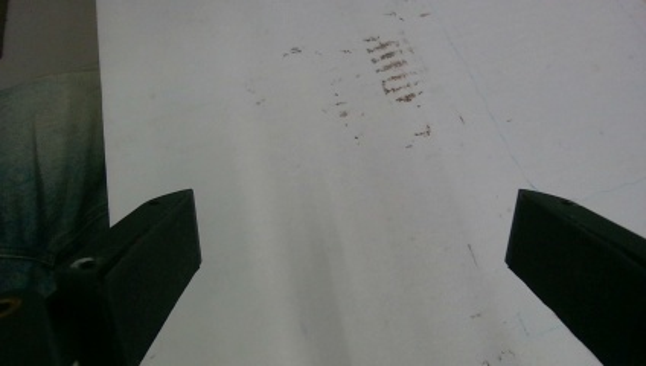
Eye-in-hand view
**What's the z-distance of pixel (x=436, y=330) from the camera? (in inches) Answer in JSON.**
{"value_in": 8.4}

**What's the camera depth reading for pixel (x=511, y=319)? (in inches) Answer in JSON.**
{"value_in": 8.5}

**If I'm looking through this camera, how far away is pixel (x=541, y=20)? (in inches) Answer in JSON.**
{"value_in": 12.1}

**Camera distance of pixel (x=474, y=199)? (in inches) Answer in JSON.**
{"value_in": 9.6}

